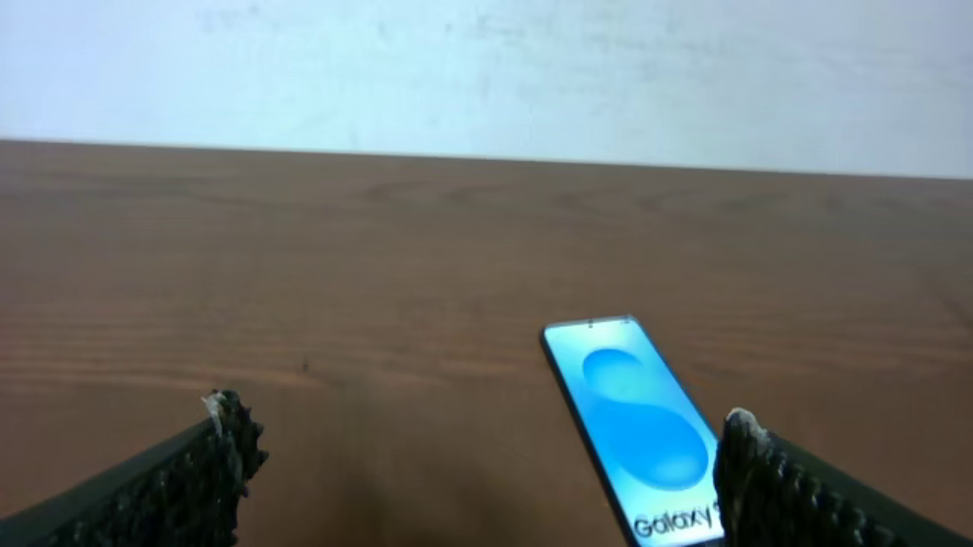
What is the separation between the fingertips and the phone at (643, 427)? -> 211 millimetres.
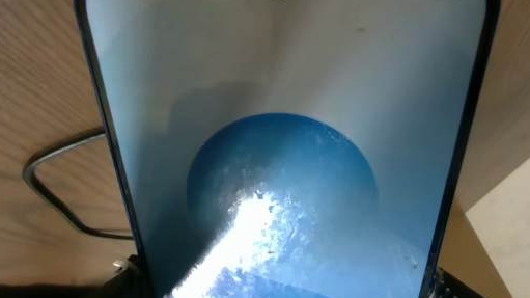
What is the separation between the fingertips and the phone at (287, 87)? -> 57 millimetres.
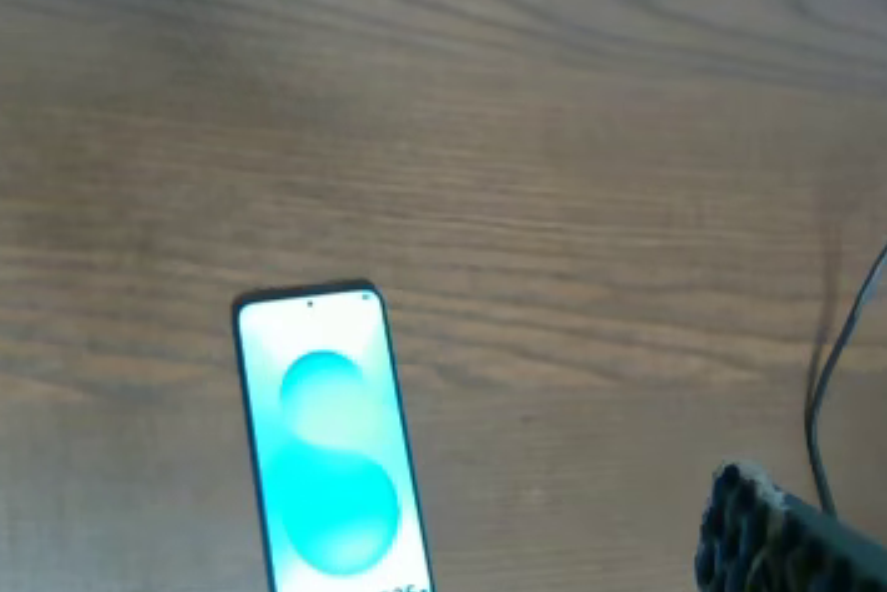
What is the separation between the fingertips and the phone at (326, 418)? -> 289 millimetres.
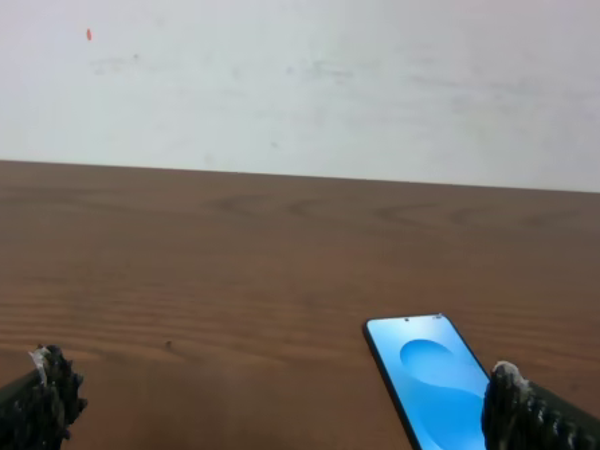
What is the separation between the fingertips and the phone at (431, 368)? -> 251 millimetres.
